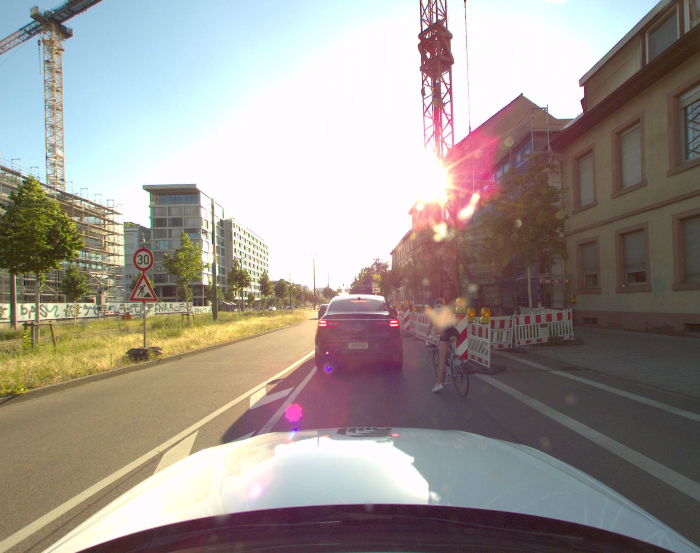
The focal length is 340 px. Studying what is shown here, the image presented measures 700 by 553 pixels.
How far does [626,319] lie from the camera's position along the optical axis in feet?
39.5

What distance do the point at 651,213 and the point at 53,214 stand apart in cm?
1959

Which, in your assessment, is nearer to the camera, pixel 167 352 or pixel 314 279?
pixel 167 352

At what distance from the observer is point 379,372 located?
23.3 feet

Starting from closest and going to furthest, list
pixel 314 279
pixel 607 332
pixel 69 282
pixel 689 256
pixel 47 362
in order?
pixel 47 362 < pixel 689 256 < pixel 607 332 < pixel 69 282 < pixel 314 279

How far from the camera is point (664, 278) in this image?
10.6 m

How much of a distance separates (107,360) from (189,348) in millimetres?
2431

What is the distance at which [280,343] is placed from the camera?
1285cm

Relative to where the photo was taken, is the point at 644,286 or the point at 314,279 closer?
the point at 644,286

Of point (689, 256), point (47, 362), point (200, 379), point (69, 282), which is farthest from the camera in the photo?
point (69, 282)

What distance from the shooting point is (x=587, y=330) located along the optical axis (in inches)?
505

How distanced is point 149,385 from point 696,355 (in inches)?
461

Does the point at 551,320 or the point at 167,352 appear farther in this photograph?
the point at 551,320

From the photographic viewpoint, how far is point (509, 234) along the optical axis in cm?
1187

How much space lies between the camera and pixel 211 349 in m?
11.0

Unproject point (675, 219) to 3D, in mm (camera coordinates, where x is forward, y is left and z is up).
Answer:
(10294, -10089, 1734)

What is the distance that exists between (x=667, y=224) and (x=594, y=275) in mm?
5078

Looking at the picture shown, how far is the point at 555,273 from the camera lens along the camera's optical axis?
53.7 feet

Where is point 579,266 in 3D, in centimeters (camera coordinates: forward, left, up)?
(1460, -1012, 40)

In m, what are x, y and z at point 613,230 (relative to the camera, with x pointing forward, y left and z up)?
(12.75, -10.07, 1.72)

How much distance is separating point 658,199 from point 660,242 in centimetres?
139

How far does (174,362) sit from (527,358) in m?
9.38

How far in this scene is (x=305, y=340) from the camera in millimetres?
13471
